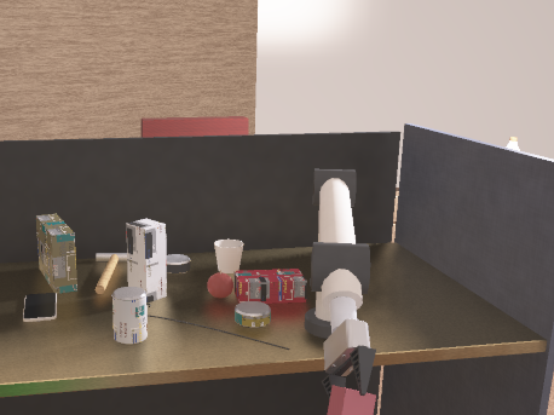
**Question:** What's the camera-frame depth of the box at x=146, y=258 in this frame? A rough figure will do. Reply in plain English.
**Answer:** The box at x=146, y=258 has a depth from the camera of 1.6 metres.

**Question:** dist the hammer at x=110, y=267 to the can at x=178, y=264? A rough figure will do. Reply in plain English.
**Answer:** From the hammer at x=110, y=267 to the can at x=178, y=264 it is 0.2 metres.

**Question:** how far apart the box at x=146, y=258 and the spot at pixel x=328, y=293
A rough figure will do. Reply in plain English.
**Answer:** The real-world distance between the box at x=146, y=258 and the spot at pixel x=328, y=293 is approximately 0.6 metres.

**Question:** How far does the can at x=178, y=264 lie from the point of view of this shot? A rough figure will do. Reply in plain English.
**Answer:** The can at x=178, y=264 sits 1.8 metres from the camera.

